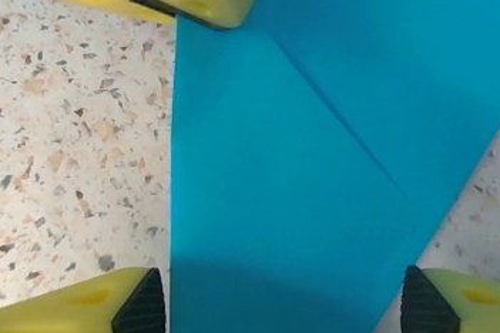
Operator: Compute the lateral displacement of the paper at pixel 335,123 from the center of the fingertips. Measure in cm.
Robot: right: 1.3 cm
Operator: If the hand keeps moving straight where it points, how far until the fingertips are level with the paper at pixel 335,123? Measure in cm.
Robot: 5.5 cm
